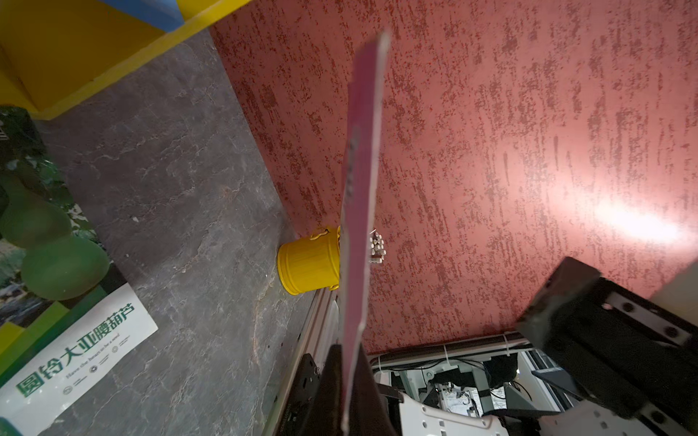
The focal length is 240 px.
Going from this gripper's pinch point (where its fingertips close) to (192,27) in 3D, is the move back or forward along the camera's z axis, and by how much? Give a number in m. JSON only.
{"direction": "forward", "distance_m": 0.048}

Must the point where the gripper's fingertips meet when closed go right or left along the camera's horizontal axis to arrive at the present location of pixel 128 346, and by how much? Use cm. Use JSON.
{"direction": "left", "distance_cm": 17.2}

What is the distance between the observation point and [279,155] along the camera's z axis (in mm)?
532

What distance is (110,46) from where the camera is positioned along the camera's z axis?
148 mm

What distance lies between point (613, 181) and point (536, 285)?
243 millimetres

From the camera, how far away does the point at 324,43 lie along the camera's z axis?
0.448m

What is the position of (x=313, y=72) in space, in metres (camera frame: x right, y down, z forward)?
(-0.062, -0.256, 0.466)

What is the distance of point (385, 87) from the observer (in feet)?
1.513

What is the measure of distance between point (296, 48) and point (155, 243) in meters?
0.398

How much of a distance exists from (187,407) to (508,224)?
1.946 feet

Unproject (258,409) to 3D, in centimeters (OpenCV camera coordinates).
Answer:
(-10.8, 22.2, 30.1)

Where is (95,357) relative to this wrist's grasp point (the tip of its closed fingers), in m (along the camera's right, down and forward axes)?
(-0.177, 0.043, 0.077)

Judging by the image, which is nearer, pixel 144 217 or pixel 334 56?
pixel 144 217

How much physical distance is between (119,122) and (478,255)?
63.1 centimetres

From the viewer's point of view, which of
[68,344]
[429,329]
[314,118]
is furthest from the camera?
[429,329]

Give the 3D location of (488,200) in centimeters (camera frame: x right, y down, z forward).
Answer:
(29.5, -3.2, 51.0)

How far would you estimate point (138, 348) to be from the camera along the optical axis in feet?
0.655

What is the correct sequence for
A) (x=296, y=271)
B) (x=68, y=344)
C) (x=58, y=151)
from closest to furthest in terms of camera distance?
(x=68, y=344)
(x=58, y=151)
(x=296, y=271)

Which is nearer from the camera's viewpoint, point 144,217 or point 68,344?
point 68,344

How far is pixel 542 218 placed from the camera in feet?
1.669

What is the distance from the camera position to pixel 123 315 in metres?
0.194

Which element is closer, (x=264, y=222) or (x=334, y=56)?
(x=264, y=222)

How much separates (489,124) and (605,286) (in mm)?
362

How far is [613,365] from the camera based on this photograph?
16.2 centimetres

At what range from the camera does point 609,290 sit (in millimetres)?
175

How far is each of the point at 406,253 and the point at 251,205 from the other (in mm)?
358

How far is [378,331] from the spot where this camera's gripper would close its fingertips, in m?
0.630
